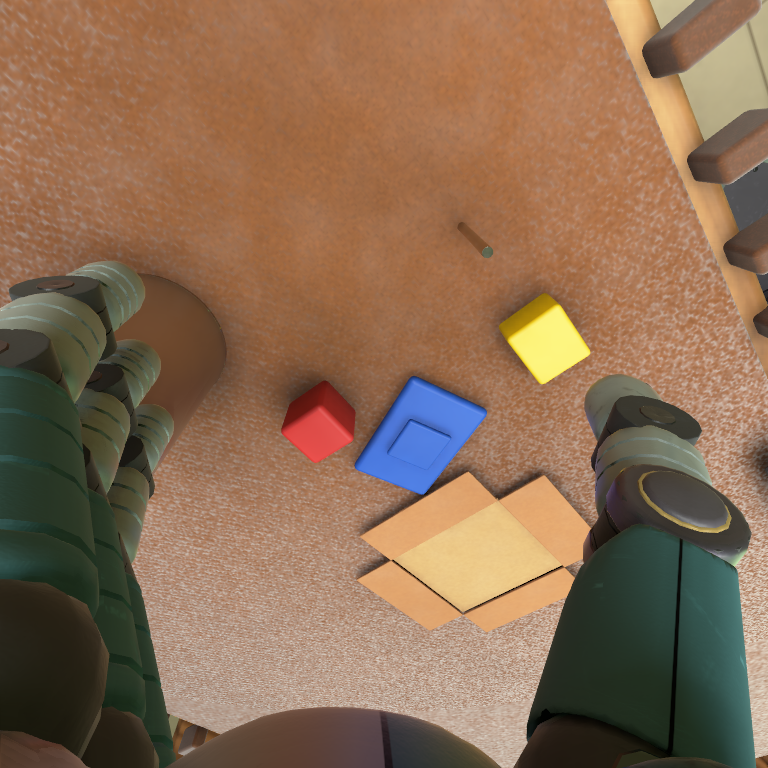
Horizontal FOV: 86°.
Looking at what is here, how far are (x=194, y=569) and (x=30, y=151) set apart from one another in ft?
1.574

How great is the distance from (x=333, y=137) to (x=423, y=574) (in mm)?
503

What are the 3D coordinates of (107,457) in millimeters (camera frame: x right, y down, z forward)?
(-91, 24, 136)

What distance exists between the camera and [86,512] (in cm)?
7.5

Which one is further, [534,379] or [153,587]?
[153,587]

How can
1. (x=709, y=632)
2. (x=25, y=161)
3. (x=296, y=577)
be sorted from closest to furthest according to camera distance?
(x=709, y=632) → (x=25, y=161) → (x=296, y=577)

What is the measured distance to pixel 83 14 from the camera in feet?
0.863

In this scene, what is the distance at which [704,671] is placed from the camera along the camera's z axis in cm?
7.9

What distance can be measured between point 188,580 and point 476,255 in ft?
1.791

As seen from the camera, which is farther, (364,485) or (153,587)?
(153,587)

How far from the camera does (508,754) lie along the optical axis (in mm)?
865

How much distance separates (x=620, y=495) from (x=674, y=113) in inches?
12.83

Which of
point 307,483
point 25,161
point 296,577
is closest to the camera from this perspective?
point 25,161

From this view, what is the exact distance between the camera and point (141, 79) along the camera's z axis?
0.280 metres

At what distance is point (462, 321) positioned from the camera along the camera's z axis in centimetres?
37.3

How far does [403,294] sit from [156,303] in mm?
196

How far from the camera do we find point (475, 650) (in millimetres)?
656

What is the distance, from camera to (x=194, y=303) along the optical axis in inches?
13.74

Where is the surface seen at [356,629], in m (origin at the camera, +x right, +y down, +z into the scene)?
(-0.041, 0.369, 0.621)

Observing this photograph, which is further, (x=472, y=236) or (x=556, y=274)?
(x=556, y=274)

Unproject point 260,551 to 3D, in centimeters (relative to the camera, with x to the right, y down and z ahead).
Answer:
(-15.8, 21.4, 52.7)

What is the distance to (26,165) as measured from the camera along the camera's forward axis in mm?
305

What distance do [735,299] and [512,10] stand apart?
0.308 meters
